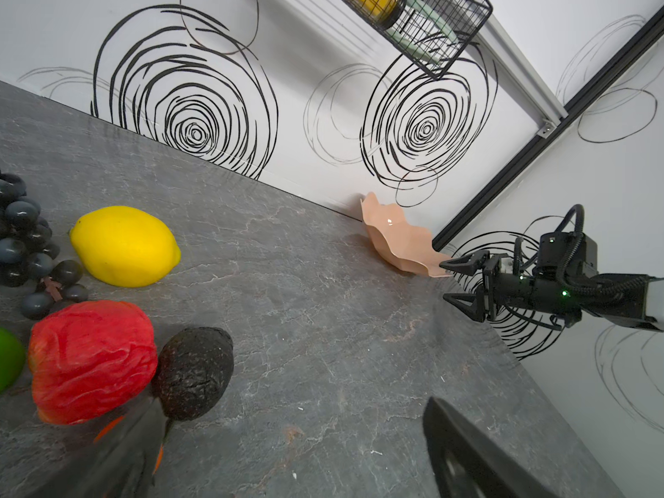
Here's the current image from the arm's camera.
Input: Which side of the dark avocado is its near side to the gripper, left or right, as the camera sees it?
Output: Right
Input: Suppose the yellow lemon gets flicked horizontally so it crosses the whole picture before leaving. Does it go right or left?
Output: Right
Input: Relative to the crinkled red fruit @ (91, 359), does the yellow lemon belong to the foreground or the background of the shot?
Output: The background
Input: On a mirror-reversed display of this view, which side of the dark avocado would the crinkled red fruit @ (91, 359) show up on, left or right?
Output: Right
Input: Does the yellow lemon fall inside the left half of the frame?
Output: Yes
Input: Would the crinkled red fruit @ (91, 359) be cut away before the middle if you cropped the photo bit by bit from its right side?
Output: No
